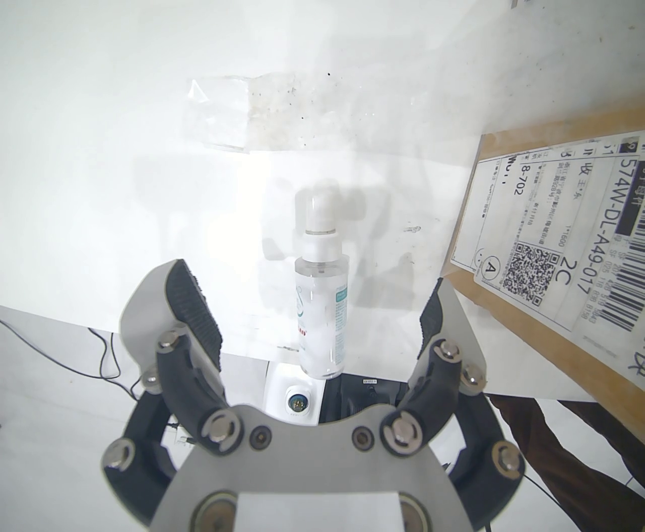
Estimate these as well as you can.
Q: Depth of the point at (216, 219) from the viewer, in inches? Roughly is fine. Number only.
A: 7
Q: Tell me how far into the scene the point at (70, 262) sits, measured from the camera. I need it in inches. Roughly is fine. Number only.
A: 8
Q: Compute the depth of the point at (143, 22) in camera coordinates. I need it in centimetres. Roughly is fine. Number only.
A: 14
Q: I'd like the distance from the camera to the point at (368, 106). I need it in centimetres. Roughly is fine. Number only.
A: 16
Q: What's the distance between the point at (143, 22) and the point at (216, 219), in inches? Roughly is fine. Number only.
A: 5
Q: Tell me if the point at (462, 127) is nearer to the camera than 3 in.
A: No.
